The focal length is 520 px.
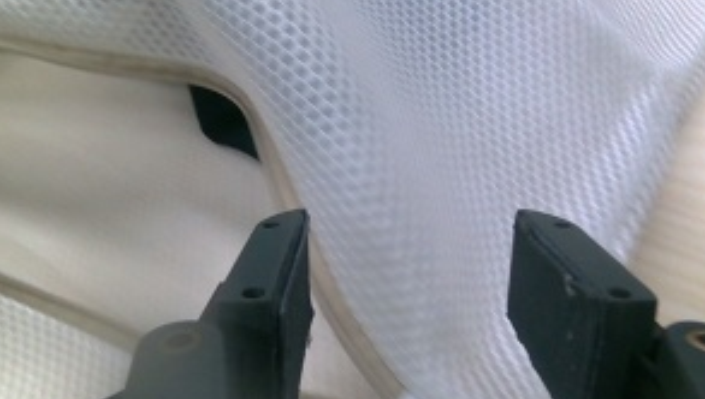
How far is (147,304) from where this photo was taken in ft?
0.606

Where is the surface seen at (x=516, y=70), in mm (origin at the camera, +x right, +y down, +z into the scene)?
(60, -47, 191)

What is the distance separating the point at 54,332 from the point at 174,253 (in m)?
0.047

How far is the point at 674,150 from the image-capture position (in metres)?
0.183

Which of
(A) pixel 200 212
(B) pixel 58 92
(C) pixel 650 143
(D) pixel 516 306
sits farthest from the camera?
(B) pixel 58 92

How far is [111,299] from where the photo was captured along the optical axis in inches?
7.42

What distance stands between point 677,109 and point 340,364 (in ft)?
0.506

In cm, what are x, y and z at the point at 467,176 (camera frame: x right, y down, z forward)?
(3.9, -0.8, 17.5)

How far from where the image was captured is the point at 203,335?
0.065m

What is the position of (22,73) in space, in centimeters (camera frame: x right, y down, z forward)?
(-15.9, -6.1, 25.7)

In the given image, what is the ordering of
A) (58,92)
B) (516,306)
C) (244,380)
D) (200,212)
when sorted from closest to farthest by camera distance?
(244,380)
(516,306)
(200,212)
(58,92)

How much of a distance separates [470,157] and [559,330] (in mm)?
103

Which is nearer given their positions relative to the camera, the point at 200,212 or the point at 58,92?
the point at 200,212

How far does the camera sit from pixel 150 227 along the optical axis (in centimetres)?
20.7

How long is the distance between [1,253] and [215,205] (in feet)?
0.288

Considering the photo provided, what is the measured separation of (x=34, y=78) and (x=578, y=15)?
0.247 meters

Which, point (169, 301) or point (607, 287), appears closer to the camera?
point (607, 287)

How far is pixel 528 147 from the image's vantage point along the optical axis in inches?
7.12

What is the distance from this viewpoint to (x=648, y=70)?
7.86 inches

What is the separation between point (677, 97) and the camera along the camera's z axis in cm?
19.5

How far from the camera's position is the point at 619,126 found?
18.5 centimetres

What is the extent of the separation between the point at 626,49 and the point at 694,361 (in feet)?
0.568

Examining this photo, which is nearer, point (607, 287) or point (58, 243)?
point (607, 287)
